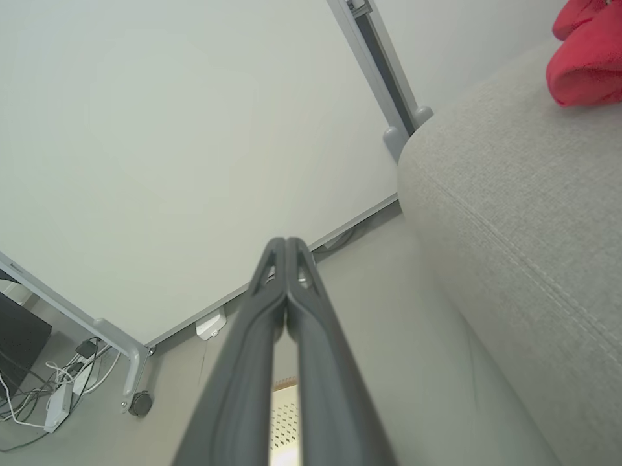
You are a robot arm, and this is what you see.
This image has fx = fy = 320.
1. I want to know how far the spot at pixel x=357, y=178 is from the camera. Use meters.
About 0.795 meters
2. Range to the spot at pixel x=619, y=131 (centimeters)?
About 23.5 centimeters
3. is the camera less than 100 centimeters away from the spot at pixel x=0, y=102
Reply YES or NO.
YES
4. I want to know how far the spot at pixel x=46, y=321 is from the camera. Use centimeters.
About 196.0 centimeters
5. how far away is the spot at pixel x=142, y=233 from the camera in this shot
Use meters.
About 0.778 meters
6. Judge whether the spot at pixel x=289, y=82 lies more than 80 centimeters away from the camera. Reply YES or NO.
NO
